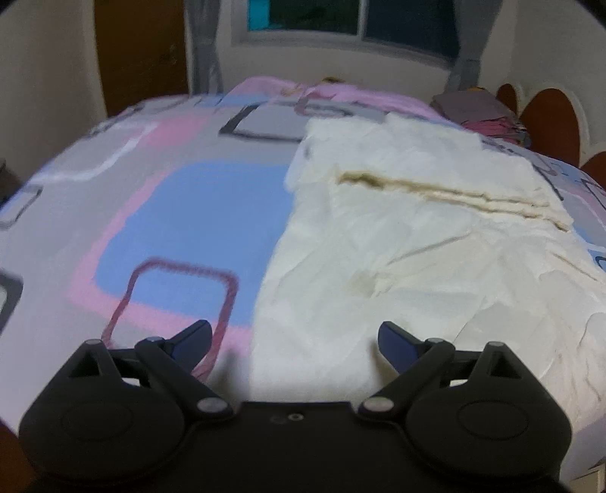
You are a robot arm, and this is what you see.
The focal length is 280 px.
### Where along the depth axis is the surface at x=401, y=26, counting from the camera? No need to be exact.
1.37 m

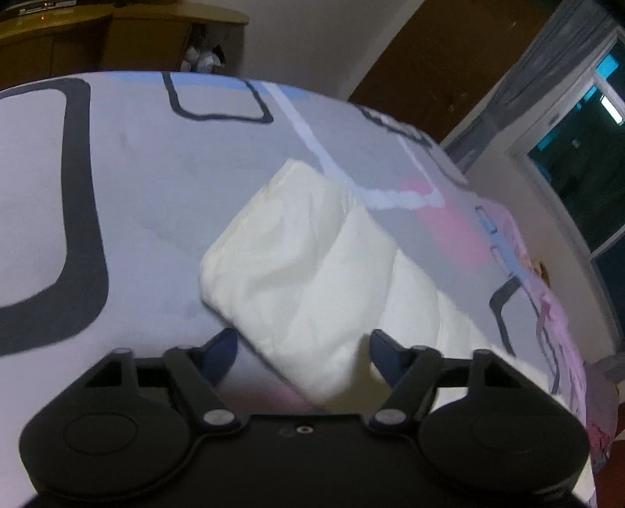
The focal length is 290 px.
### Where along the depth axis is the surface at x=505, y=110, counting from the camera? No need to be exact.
1.20 m

